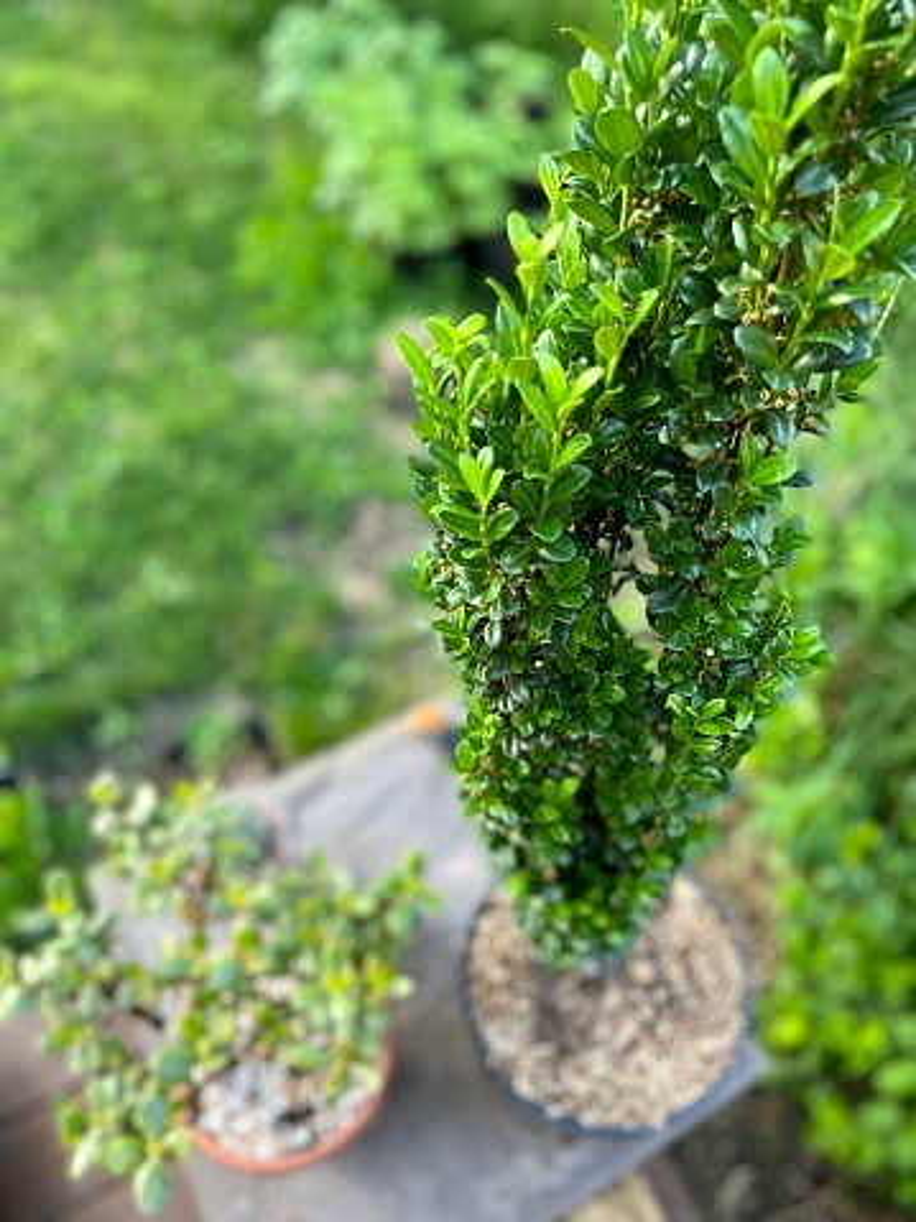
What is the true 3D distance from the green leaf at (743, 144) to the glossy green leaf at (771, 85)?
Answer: 0.017 metres.
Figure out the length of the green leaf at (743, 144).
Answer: 0.023 metres.
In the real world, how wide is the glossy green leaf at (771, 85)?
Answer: 0.010 metres.
